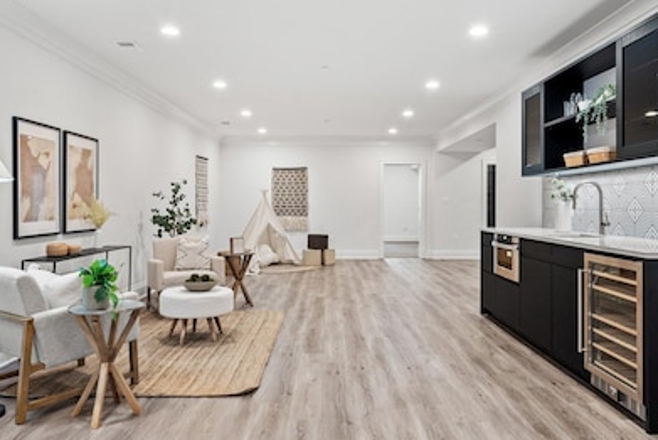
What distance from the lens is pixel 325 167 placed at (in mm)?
10892

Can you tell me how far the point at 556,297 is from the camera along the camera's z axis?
368 cm

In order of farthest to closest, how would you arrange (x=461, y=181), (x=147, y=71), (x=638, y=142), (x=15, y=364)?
(x=461, y=181) → (x=147, y=71) → (x=15, y=364) → (x=638, y=142)

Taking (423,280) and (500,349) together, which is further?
(423,280)

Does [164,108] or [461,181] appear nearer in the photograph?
[164,108]

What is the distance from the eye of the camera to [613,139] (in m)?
3.94

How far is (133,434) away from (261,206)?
7.14 metres

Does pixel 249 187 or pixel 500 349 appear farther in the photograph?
pixel 249 187

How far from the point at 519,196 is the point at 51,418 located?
521 centimetres

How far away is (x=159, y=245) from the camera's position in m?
5.99

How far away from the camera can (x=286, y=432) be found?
2.66 m

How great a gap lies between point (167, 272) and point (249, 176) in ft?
17.1

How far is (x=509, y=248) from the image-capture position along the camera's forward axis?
14.9ft

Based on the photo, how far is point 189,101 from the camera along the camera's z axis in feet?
23.9

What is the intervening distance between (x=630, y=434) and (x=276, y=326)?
10.6 ft

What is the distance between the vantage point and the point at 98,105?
17.5ft

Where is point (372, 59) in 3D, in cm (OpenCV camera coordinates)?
(46, -168, 523)

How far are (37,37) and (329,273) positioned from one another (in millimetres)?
5883

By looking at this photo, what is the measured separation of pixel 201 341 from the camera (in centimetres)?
448

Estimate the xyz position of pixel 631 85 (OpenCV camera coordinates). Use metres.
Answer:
(2.00, -0.89, 3.26)

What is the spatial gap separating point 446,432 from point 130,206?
4.84m

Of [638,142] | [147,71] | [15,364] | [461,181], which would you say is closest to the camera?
[638,142]

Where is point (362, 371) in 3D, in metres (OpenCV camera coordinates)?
(0.25, 1.11, 3.64)
